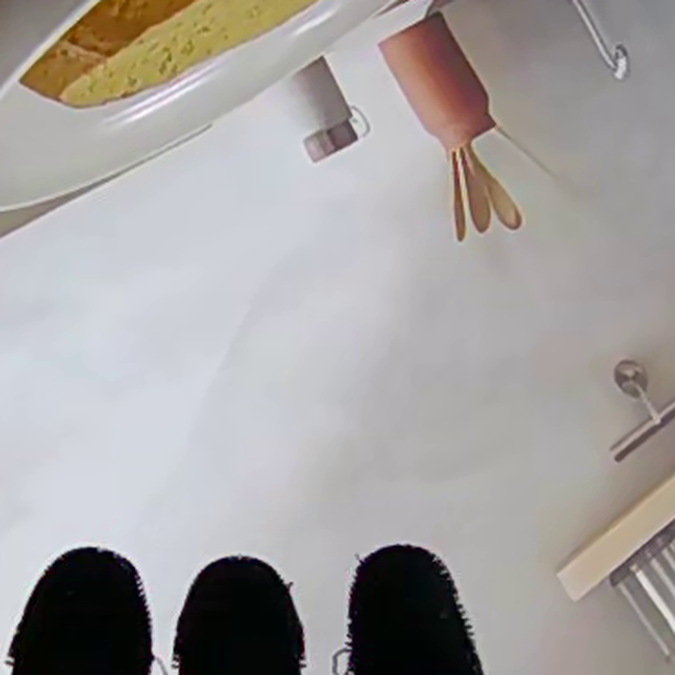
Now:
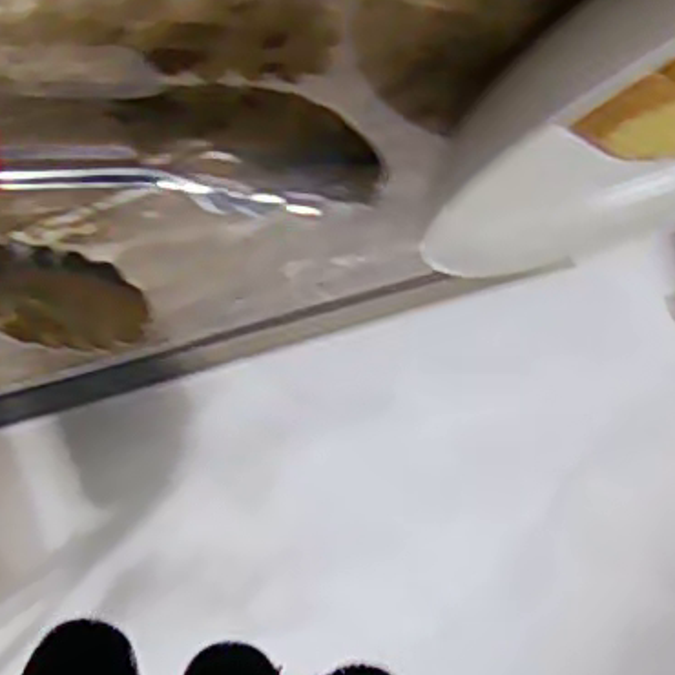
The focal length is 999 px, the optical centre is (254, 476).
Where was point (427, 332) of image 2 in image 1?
[80, 221]
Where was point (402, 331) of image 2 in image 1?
[55, 224]
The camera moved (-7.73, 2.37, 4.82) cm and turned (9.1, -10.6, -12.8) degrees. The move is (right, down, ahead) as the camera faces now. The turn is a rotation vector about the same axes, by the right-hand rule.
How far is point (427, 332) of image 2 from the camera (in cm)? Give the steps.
Match in image 1: (80, 221)
Lens distortion: small
Without the rotation = (80, 221) rotated by (-9.1, 10.6, 12.8) degrees = (309, 375)
Disparity in x = 309 − 427 = -118 px
Pixels from centre = 309 − 254 = 55 px
Depth = (focal length × move right − pixels from centre × move ahead) / disparity = (999 × (-7.73) − 55 × 4.82) / (-118) = (-7722.27 − 265.1) / (-118) = -7987.37 / (-118) = 67.7 cm
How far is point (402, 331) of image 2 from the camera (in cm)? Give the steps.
Match in image 1: (55, 224)
Lens distortion: small
Without the rotation = (55, 224) rotated by (-9.1, 10.6, 12.8) degrees = (285, 373)
Disparity in x = 285 − 402 = -117 px
Pixels from centre = 285 − 254 = 31 px
Depth = (focal length × move right − pixels from centre × move ahead) / disparity = (999 × (-7.73) − 31 × 4.82) / (-117) = (-7722.27 − 149.42) / (-117) = -7871.69 / (-117) = 67.3 cm
